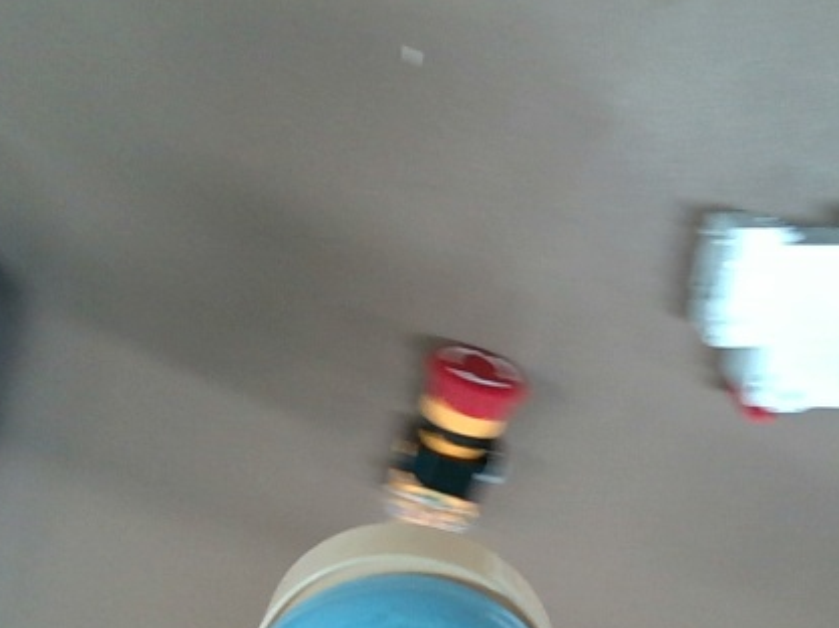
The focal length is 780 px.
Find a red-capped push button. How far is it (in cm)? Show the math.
Position in the image: (473, 379)
Edge pixels: (429, 365), (521, 400)
Size in the image = √((521 − 429)² + (400 − 365)²) = 98 px
Actual size ≈ 3.9 cm
Depth = focal length × actual size ÷ size in the image = 780 × 3.9 ÷ 98 = 31.0 cm
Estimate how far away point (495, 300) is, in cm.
31.2
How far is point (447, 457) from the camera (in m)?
0.313
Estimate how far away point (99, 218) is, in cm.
30.9
